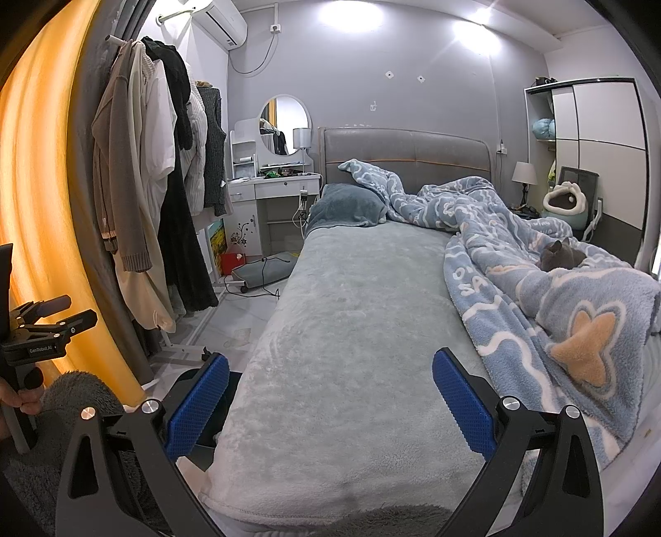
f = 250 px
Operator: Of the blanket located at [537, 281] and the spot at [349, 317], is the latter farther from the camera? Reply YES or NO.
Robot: YES
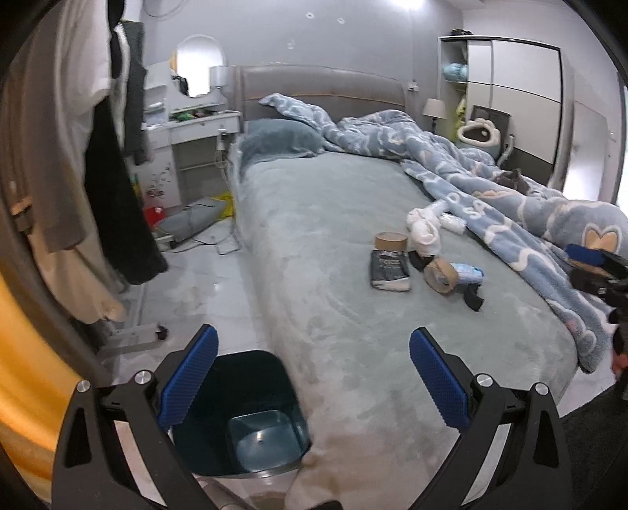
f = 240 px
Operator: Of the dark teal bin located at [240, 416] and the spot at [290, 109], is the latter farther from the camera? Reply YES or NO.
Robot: YES
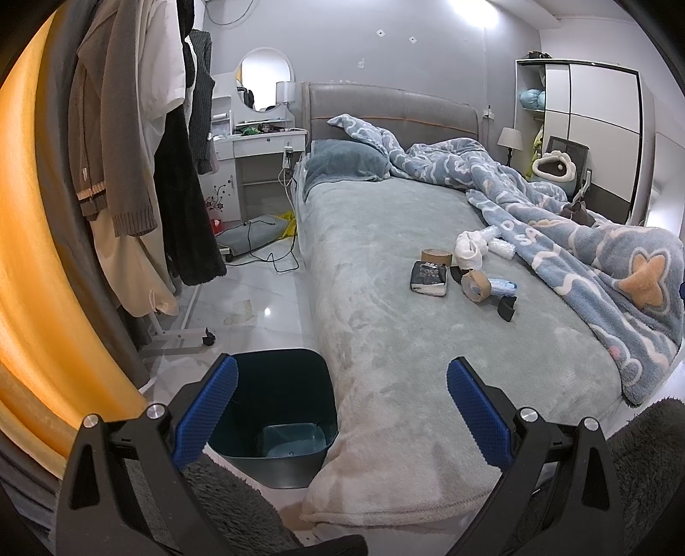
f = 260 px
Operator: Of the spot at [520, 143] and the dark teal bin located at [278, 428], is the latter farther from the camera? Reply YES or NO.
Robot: NO
